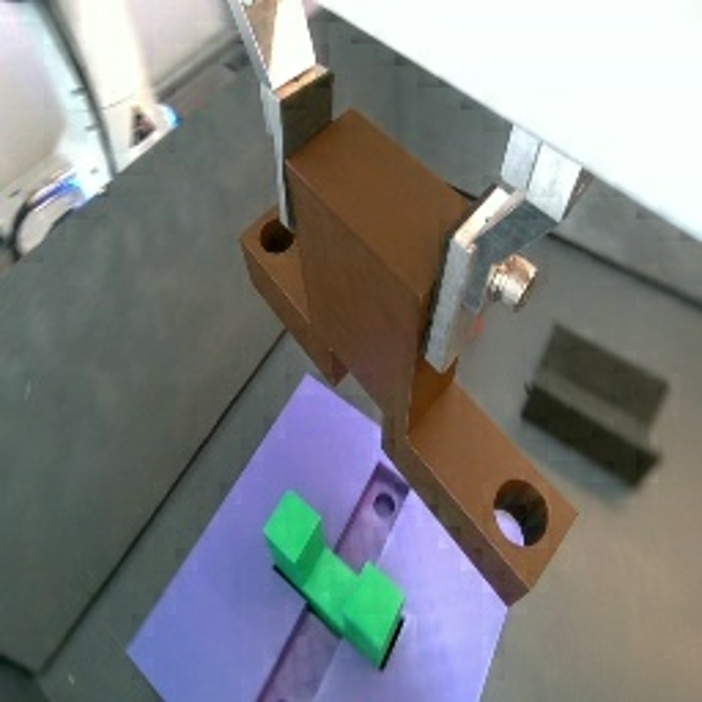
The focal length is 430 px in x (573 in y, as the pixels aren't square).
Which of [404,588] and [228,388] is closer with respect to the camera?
[404,588]

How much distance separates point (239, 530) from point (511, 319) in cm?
36.9

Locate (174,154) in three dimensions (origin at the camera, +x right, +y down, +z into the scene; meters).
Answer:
(-0.178, -0.158, 0.450)

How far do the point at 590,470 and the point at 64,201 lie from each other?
68.1 centimetres

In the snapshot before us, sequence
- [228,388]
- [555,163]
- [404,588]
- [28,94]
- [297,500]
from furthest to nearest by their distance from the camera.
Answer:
[28,94], [228,388], [404,588], [297,500], [555,163]

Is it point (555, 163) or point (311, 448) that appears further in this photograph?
point (311, 448)

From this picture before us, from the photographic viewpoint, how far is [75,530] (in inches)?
15.03

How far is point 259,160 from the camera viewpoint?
0.514m

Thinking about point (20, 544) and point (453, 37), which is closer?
point (453, 37)

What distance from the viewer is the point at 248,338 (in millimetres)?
494

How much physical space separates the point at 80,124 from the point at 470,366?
0.515m

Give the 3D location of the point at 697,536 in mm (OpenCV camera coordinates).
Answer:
(333, 128, 400)

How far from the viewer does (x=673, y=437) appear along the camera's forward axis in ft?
1.470

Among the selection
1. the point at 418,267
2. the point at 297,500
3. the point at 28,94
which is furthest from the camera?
the point at 28,94

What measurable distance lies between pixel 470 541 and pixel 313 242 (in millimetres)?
116

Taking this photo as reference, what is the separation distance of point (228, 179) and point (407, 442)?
0.383 metres

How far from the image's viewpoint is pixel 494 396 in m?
0.479

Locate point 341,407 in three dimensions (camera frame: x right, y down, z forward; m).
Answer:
(-0.001, 0.038, 0.414)

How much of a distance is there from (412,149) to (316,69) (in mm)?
557

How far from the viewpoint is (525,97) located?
69 mm

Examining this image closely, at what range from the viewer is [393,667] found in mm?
311

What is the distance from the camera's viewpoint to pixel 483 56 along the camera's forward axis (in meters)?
0.071

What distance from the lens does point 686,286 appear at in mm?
527
